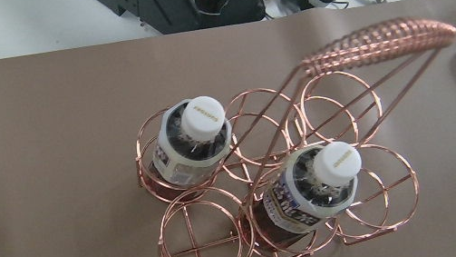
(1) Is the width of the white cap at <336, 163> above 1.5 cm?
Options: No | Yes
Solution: Yes
